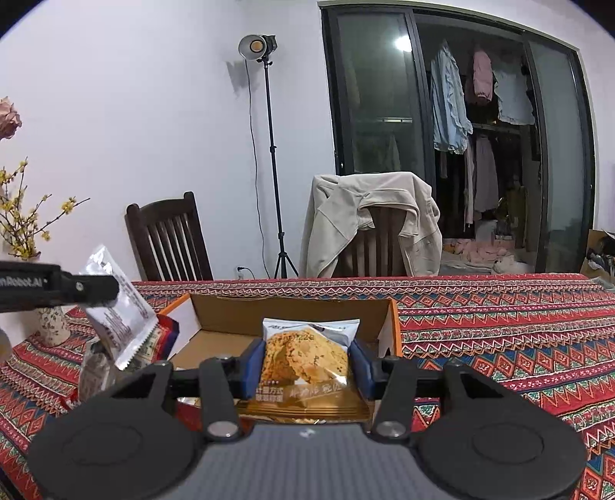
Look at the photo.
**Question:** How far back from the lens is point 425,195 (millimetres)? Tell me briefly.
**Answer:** Point 425,195 lies at roughly 1037 mm from the camera.

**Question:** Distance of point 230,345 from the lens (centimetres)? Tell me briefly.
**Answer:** The distance from the camera to point 230,345 is 42.9 cm.

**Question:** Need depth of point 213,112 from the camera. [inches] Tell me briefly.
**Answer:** The camera is separated from point 213,112 by 51.2 in.

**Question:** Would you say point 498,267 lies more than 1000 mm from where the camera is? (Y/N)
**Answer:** Y

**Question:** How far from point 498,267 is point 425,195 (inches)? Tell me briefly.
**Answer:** Measured point to point, point 425,195 and point 498,267 are 75.4 in apart.

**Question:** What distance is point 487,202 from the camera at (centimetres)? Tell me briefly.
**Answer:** Relative to the camera, point 487,202 sits at a depth of 280.1 cm.

